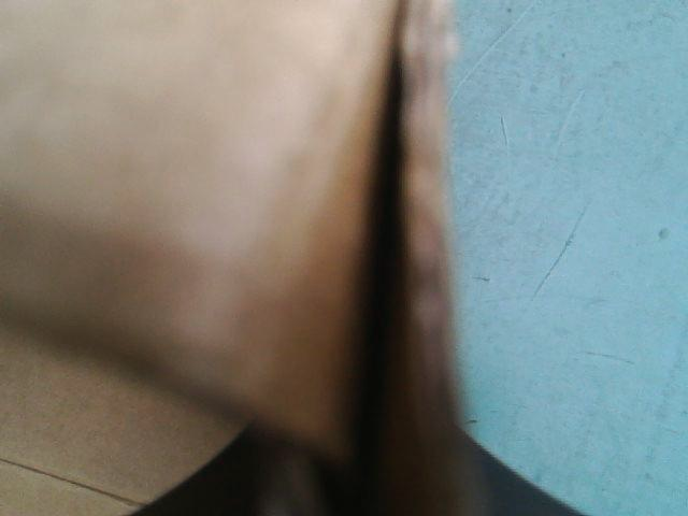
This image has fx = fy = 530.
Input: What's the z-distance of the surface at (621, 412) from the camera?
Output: approx. 20.8 cm
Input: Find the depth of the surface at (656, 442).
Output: approx. 20.5 cm
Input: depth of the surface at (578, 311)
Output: approx. 21.5 cm
